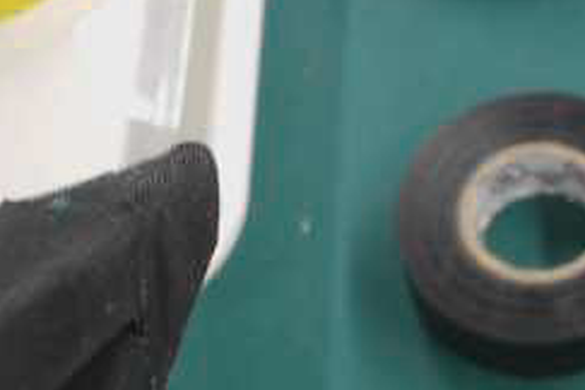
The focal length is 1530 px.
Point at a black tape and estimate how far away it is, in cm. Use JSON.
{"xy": [559, 318], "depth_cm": 33.8}
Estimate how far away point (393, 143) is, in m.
0.387
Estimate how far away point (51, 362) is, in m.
0.117
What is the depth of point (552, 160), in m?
0.363
